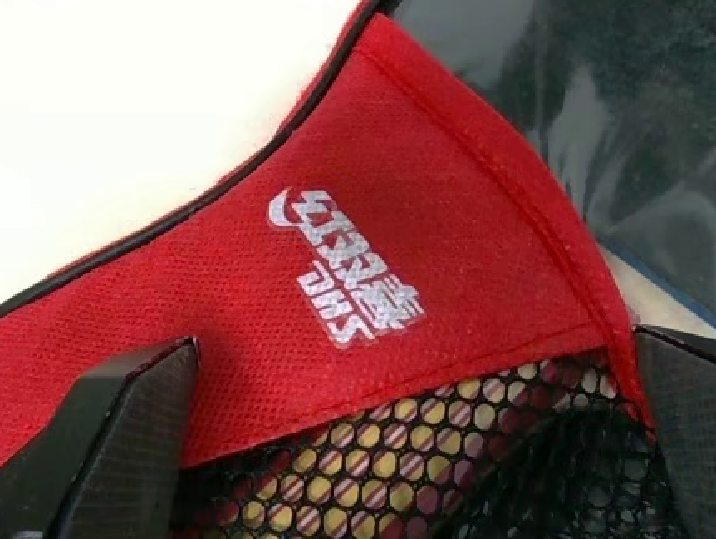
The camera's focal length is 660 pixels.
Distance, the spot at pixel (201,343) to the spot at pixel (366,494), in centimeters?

about 3.4 centimeters

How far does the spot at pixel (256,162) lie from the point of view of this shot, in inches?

about 5.0 inches

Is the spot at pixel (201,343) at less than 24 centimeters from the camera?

yes

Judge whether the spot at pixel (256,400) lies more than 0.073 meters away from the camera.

yes

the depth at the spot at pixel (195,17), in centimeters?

about 17.6 centimeters

